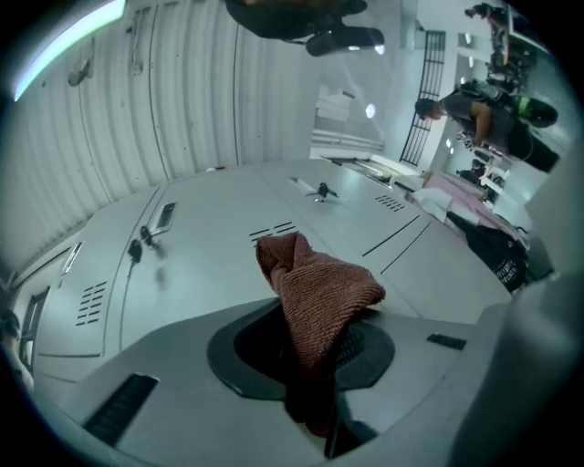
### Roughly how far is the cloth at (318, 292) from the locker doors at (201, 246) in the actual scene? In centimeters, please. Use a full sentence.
In the real scene, the cloth at (318, 292) and the locker doors at (201, 246) are separated by 16.1 cm, point to point.

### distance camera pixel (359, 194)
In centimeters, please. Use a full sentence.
From where the picture was taken, pixel (359, 194) is about 30.8 cm away.

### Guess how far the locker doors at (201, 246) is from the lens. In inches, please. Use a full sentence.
The depth of the locker doors at (201, 246) is 6.3 in.

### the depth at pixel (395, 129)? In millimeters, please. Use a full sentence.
Pixel (395, 129) appears at a camera distance of 3345 mm.

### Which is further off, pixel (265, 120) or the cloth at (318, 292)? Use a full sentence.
Depth comparison of pixel (265, 120) and the cloth at (318, 292): the farther is pixel (265, 120).

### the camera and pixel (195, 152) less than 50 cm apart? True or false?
false

